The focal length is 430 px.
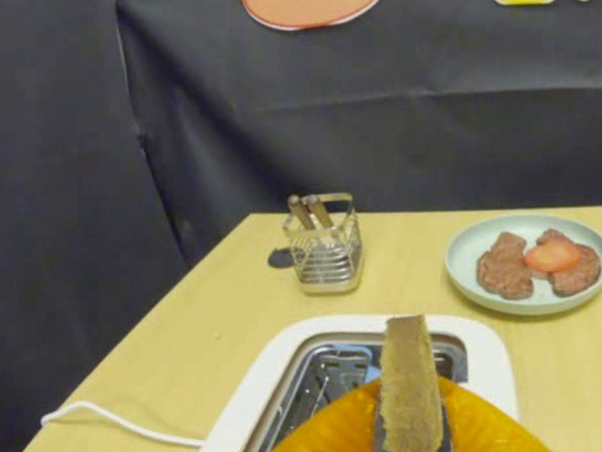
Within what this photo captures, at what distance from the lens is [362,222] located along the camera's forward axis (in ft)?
2.331

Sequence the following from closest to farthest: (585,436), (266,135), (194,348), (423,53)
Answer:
(585,436) < (194,348) < (423,53) < (266,135)

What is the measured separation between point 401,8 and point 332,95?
222 millimetres

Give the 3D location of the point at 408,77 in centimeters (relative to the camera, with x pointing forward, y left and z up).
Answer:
(68.6, -17.8, 29.9)

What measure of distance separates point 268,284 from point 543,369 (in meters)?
0.364

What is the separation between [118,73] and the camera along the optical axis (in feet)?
2.620

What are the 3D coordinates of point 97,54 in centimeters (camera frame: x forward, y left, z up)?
(73.9, 45.7, 37.4)

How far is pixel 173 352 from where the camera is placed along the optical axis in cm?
46.2

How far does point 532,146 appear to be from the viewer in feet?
2.156

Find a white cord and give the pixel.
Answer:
(120, 422)

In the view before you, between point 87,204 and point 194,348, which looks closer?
point 194,348

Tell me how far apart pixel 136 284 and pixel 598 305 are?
86.2 cm

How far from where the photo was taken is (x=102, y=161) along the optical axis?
800mm

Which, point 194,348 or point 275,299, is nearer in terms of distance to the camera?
point 194,348

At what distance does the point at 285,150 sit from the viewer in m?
0.819

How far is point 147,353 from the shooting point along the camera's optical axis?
465 millimetres

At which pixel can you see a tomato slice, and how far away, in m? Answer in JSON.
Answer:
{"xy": [552, 255], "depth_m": 0.437}

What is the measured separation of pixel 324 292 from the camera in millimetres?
520

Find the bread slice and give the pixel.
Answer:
(411, 407)

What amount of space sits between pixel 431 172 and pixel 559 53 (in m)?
0.344
